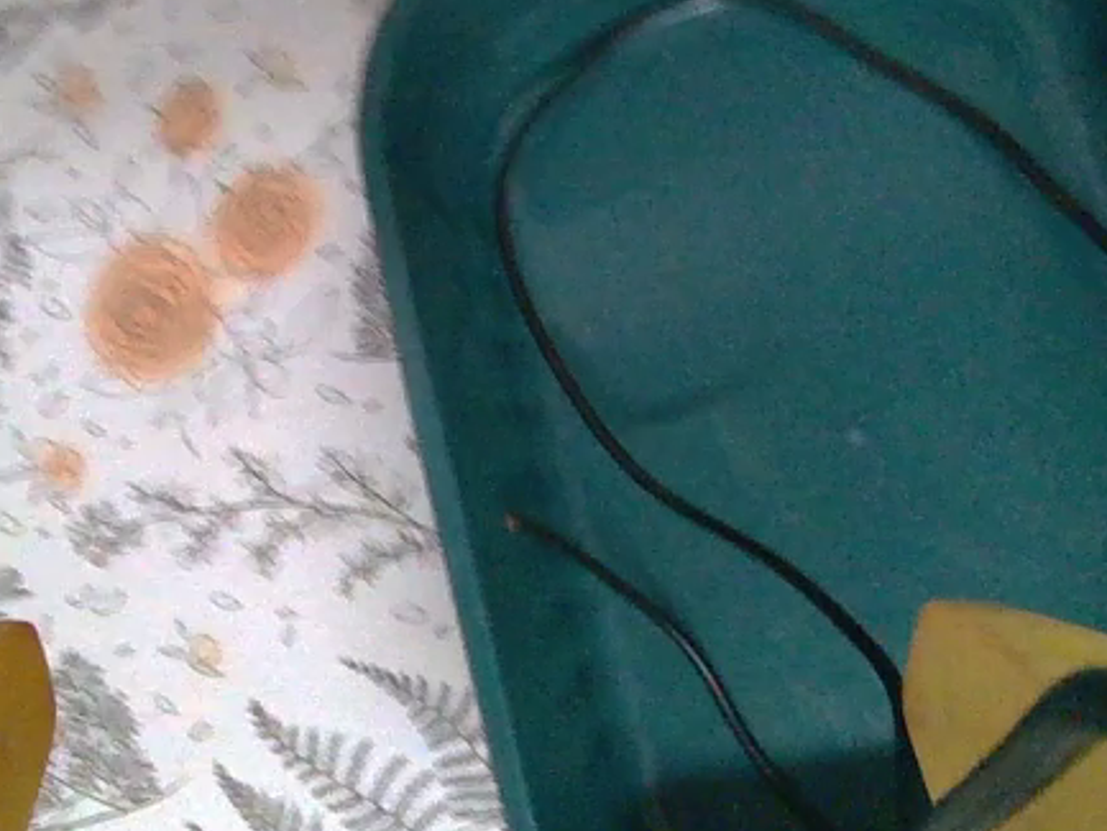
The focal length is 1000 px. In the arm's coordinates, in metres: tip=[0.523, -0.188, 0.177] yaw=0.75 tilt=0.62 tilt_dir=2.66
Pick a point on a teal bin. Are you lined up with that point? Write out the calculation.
Teal bin: at (842, 328)
Spot straight below the gripper: (615, 517)
Gap right in the image ≈ 0.054 m
Gap up in the image ≈ 0.043 m
Image right, in the arm's axes = (cos(yaw), sin(yaw)) = (cos(0.75), sin(0.75)) = (0.732, 0.682)
Image up, in the arm's axes = (-sin(yaw), cos(yaw)) = (-0.682, 0.732)
Move = gap right × image right + gap up × image up = 0.054 × (0.732, 0.682) + 0.043 × (-0.682, 0.732) = (0.010, 0.068) m
New position = tip + move = (0.523, -0.188) + (0.010, 0.068) = (0.533, -0.120) m
Distance to move = √(0.010² + 0.068²) = 0.069 m
Lined up (within 0.02 m)? 0.069 ≥ 0.02, so no
